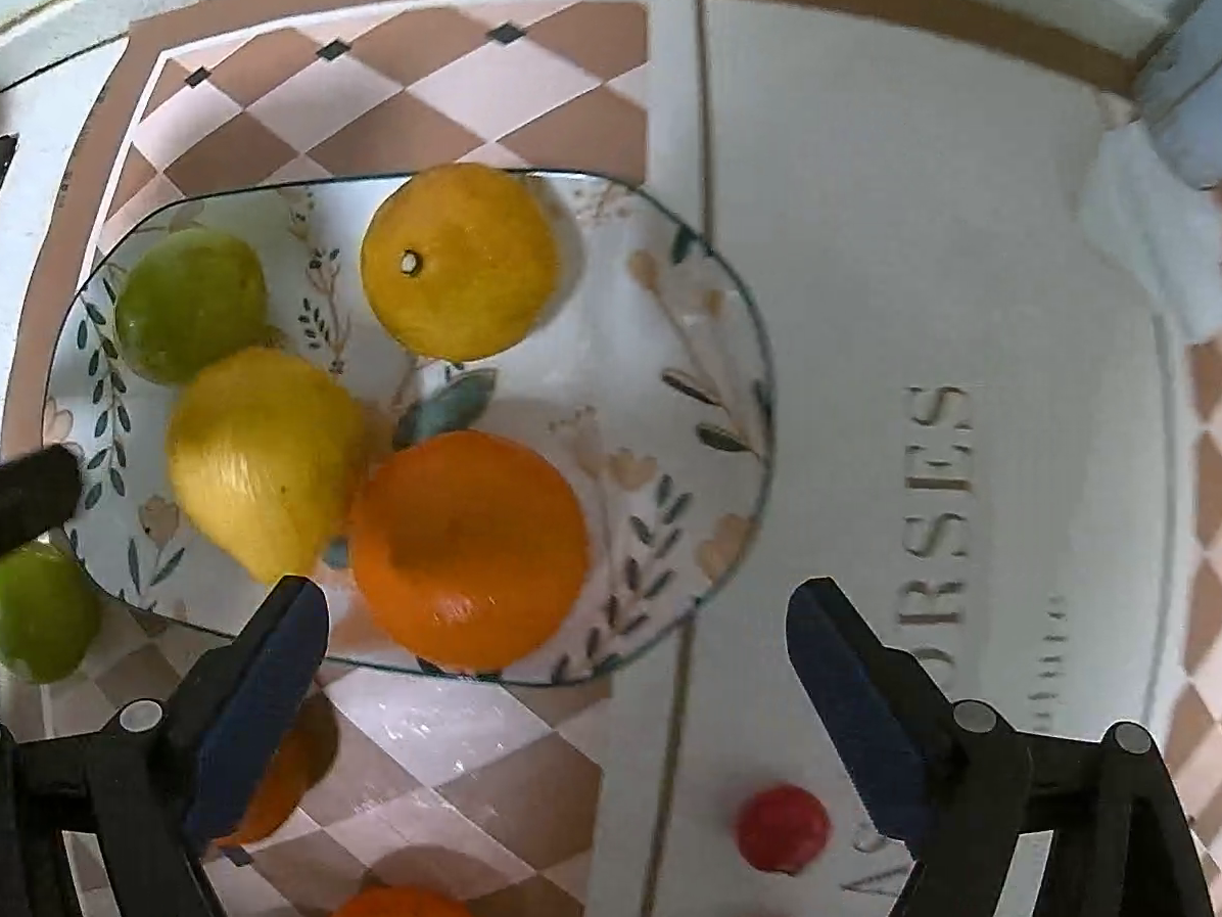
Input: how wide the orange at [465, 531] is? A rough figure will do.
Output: 6 cm wide.
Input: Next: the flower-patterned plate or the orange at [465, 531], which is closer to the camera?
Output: The orange, it seems.
